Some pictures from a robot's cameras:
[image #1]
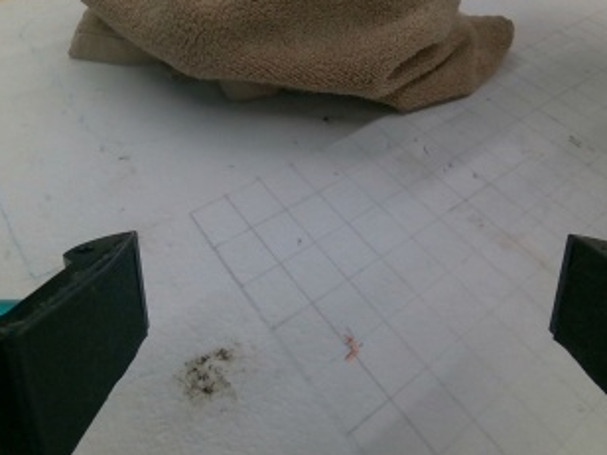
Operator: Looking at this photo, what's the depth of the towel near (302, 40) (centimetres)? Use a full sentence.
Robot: The range from the camera to the towel near (302, 40) is 22.4 cm.
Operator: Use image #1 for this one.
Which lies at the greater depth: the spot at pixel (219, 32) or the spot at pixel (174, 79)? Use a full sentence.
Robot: Seen from the camera, of the spot at pixel (219, 32) and the spot at pixel (174, 79) the further one is the spot at pixel (174, 79).
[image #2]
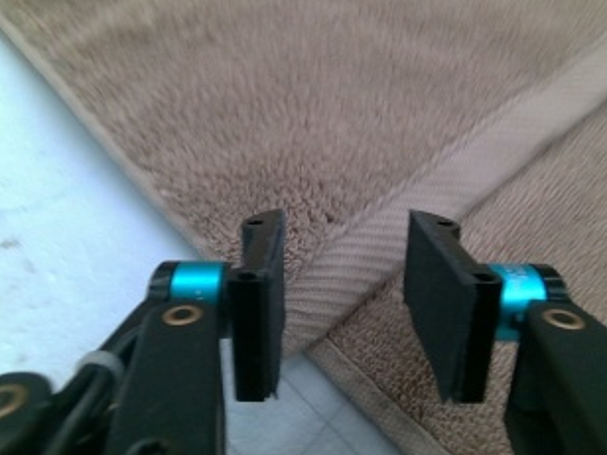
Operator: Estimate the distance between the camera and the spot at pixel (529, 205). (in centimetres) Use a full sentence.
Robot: The distance from the camera to the spot at pixel (529, 205) is 12.5 cm.
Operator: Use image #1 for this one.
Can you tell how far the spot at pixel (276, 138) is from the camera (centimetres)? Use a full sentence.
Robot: Looking through the camera, the spot at pixel (276, 138) is about 23.9 cm away.
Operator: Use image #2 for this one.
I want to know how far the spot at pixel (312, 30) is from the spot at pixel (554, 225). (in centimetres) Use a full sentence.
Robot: The 3D distance between the spot at pixel (312, 30) and the spot at pixel (554, 225) comes to 11.4 cm.
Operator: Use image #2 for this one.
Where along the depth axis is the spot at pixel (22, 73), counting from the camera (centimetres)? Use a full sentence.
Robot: The distance between the lens and the spot at pixel (22, 73) is 15.7 cm.
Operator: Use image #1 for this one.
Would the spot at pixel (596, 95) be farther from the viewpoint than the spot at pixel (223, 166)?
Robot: yes
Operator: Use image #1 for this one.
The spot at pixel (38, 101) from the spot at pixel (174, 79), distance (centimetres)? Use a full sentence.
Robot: Between the spot at pixel (38, 101) and the spot at pixel (174, 79), the distance is 7.9 cm.
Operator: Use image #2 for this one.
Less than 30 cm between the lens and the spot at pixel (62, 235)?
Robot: yes
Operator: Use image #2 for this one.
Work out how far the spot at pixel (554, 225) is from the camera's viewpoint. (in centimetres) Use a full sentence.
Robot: From the look of it, the spot at pixel (554, 225) is 12.0 cm from the camera.
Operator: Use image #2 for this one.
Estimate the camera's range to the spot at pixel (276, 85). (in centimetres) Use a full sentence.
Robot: The estimated depth of the spot at pixel (276, 85) from the camera is 15.1 cm.
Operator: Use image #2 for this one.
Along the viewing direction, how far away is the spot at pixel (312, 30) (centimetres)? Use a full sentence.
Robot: The spot at pixel (312, 30) is at a depth of 16.8 cm.
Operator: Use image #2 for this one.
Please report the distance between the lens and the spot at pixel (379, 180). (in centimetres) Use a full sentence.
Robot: The picture puts the spot at pixel (379, 180) at a depth of 12.3 cm.
